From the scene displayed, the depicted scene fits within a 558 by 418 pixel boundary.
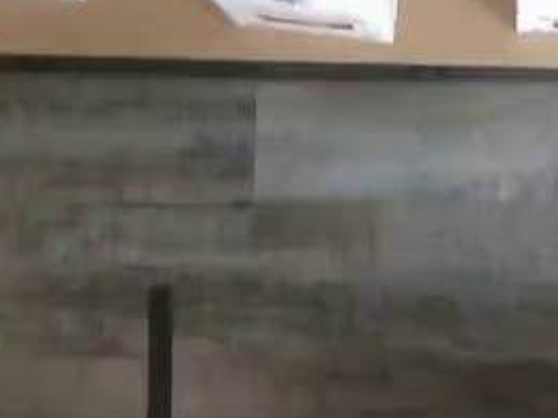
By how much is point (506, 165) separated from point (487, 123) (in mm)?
37

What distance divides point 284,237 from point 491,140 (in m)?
0.18

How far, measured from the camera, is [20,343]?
1054 mm

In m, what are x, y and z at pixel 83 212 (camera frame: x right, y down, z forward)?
(-0.157, 0.002, 1.052)

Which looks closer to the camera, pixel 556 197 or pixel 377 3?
pixel 377 3

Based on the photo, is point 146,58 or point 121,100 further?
point 121,100

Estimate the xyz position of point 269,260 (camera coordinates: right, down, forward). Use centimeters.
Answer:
(-0.7, 4.1, 102.1)

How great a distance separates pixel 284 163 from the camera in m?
1.02

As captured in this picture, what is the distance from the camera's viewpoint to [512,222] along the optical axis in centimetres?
98.6

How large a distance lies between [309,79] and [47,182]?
22.8 cm

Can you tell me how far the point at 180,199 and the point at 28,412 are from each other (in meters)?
0.20

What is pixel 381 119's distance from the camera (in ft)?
3.32

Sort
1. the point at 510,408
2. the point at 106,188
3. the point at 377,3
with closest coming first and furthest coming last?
the point at 377,3
the point at 510,408
the point at 106,188

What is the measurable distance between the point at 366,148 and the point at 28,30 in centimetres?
27.6

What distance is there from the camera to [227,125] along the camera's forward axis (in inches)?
40.77

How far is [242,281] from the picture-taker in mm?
1023

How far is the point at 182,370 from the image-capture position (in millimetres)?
1027

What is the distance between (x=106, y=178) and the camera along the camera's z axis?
1051 mm

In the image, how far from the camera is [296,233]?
1018 millimetres

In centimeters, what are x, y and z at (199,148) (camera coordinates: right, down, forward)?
(-6.4, -4.9, 103.8)

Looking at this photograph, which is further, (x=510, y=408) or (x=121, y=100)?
(x=121, y=100)

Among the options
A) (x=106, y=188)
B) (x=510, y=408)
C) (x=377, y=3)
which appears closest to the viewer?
(x=377, y=3)

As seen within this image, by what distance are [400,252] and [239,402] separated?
0.17 metres
